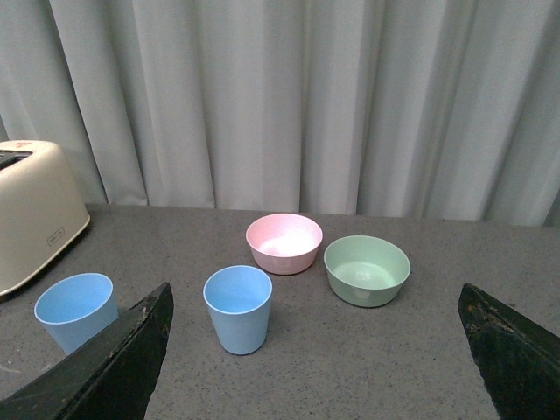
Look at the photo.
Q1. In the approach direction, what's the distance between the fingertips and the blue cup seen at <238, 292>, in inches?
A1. That'd be 10.1 in.

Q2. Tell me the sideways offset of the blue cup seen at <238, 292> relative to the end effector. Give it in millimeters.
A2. 62 mm left to line up with the blue cup seen at <238, 292>.

